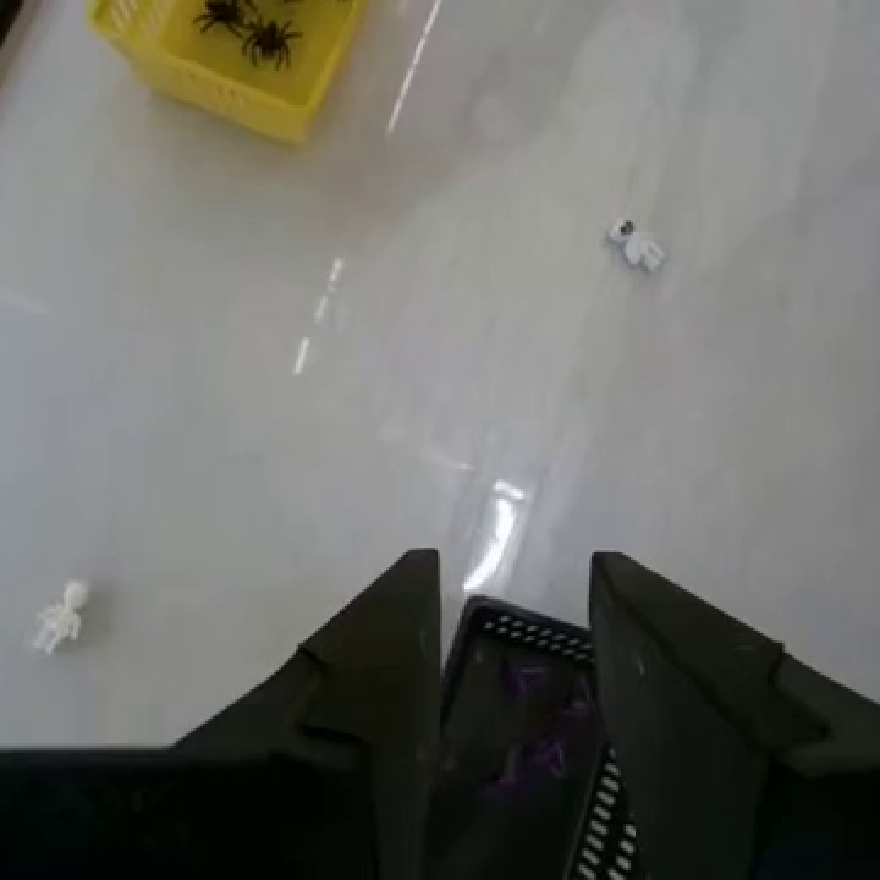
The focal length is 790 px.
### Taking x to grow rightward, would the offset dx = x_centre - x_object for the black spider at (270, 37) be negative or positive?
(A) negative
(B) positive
(B) positive

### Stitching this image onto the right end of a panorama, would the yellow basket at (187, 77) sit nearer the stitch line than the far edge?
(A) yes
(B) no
(A) yes

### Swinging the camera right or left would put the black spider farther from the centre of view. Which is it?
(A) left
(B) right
(B) right

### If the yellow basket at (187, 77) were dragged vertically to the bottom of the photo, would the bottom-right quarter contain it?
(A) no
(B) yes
(A) no

